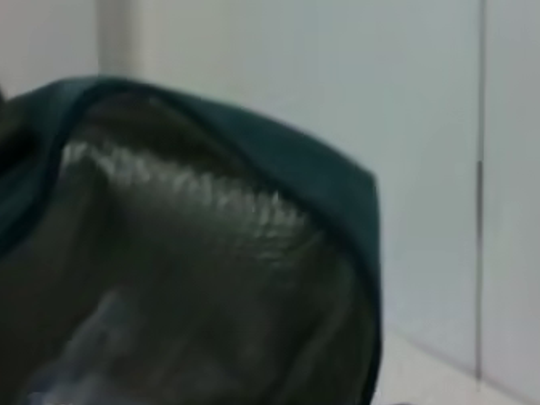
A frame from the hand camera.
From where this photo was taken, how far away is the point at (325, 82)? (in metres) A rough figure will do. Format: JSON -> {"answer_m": 0.75}
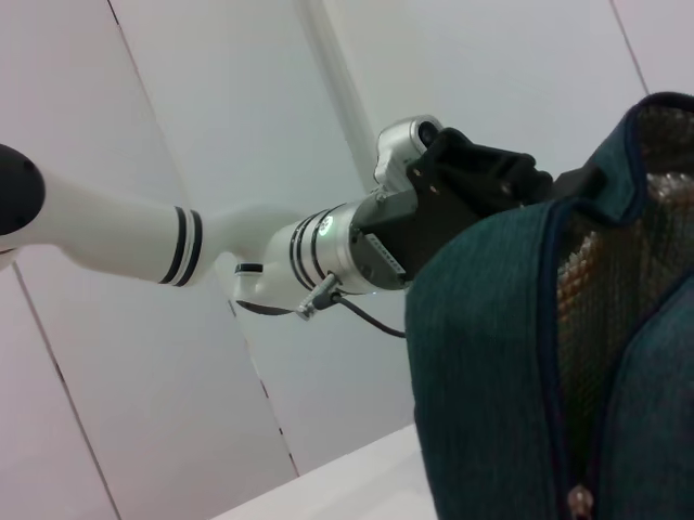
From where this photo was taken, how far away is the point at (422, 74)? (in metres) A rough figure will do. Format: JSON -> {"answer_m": 1.03}
